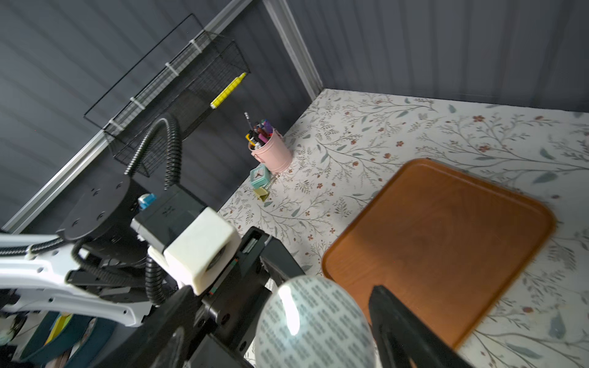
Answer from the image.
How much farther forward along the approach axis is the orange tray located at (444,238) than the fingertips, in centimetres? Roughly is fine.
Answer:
20cm.
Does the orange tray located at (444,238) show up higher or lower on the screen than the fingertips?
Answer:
The orange tray located at (444,238) is higher in the frame.
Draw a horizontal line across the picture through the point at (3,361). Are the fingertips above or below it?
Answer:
The fingertips appear above the point at (3,361) in the picture.
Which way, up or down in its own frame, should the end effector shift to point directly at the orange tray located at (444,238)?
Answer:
Go down.
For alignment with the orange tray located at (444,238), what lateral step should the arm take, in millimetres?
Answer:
Looks like 261mm right.
